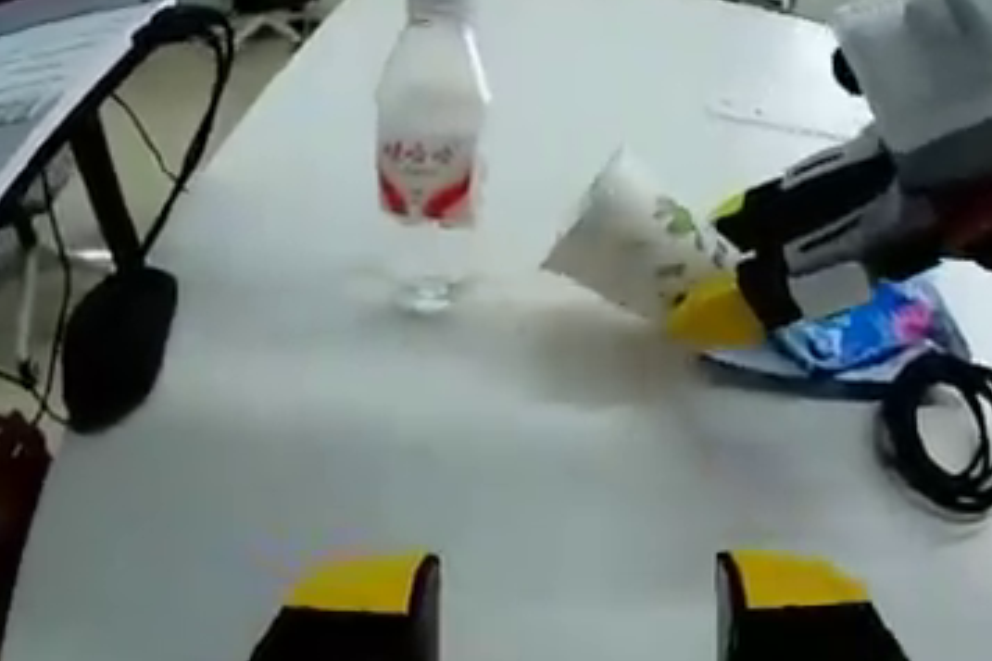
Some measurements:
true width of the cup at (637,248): 6.0 centimetres
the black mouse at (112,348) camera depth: 22.8 centimetres
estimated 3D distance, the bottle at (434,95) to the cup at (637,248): 10.7 centimetres
